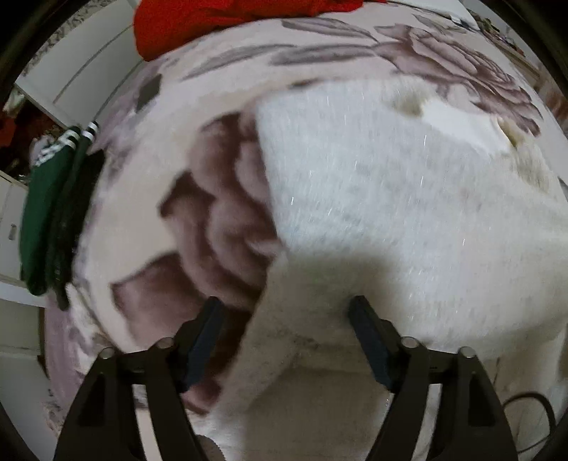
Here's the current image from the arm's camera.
**Question:** Which of point [375, 357] and point [235, 75] is the camera farther from?
A: point [375, 357] B: point [235, 75]
**Answer:** B

**Question:** Which of point [392, 175] and point [225, 149] is the camera farther from?
A: point [392, 175] B: point [225, 149]
**Answer:** B

**Question:** Let me check the distance from point [213, 401] to point [225, 149].
A: 0.26 m B: 0.13 m
**Answer:** A

**Question:** Check: point [316, 242] nearer than 0.2 m to camera?
A: No B: Yes
**Answer:** B

**Question:** Determine whether point [307, 373] is positioned at a distance of less than 0.22 m from the camera.
A: Yes B: No
**Answer:** A

**Question:** I'd like the distance from the camera to point [213, 401].
A: 0.28 m B: 0.15 m
**Answer:** B

**Question:** Based on this photo, what's the distance between point [307, 373] and point [375, 357]?
A: 0.07 m B: 0.11 m
**Answer:** A

